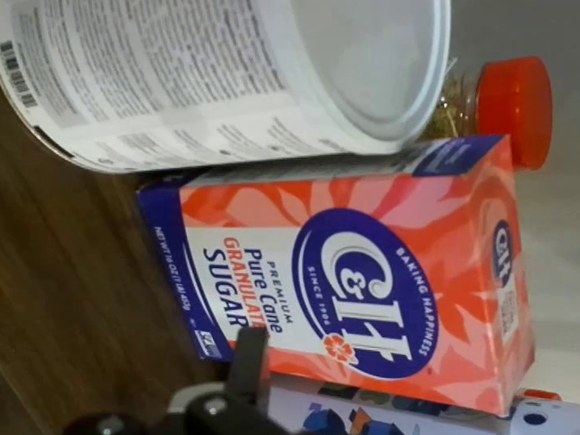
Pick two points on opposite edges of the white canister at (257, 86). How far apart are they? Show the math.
Physical size ≈ 16.6 cm
Edges: (2, 86), (441, 86)
Size in pixels = 441 - 2 = 439 px
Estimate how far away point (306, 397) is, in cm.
29.9
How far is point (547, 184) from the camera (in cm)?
51.0
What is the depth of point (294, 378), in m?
0.31
